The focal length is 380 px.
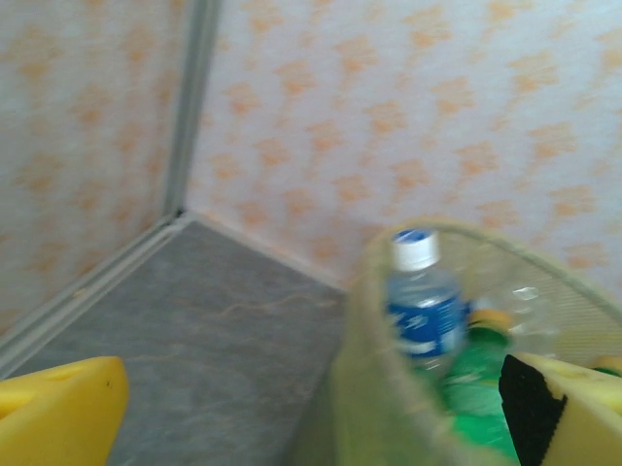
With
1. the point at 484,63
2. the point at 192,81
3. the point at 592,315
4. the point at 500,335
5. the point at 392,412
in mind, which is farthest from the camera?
the point at 192,81

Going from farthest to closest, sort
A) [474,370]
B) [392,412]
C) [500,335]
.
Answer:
[500,335] → [474,370] → [392,412]

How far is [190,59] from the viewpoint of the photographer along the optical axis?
21.76 inches

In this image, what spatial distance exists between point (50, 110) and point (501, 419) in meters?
0.468

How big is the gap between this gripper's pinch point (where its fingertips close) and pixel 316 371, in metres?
0.447

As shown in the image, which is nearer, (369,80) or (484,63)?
(484,63)

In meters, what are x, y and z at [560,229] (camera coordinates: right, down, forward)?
(0.370, -0.006, 0.552)

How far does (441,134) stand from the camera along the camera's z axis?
53.7cm

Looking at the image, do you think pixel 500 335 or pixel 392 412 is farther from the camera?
pixel 500 335

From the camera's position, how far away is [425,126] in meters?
0.539

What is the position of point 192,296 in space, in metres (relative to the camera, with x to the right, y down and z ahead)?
(-0.162, 0.090, 0.545)

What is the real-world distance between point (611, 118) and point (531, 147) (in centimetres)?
9.0

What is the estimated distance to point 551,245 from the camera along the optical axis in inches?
22.26

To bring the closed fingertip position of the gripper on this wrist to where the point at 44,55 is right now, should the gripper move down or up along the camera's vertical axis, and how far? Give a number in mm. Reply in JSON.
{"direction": "up", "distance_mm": 199}

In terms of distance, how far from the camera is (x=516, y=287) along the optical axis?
36.2 centimetres

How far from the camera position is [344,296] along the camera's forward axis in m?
0.651

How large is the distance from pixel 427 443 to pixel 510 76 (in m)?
0.474

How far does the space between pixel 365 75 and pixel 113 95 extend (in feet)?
1.074

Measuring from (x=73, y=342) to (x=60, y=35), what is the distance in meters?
0.324

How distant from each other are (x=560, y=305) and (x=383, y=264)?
0.653ft

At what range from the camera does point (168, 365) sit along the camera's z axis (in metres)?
0.453

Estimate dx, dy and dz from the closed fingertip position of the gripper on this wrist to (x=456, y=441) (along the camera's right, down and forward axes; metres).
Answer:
(0.065, 0.057, 0.074)

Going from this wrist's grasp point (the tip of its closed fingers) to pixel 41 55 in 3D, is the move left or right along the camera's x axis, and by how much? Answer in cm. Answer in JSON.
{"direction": "left", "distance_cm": 24.4}

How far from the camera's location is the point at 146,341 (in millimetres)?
467

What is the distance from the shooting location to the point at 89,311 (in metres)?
0.475

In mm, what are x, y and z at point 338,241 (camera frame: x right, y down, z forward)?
(57, 13, 668)
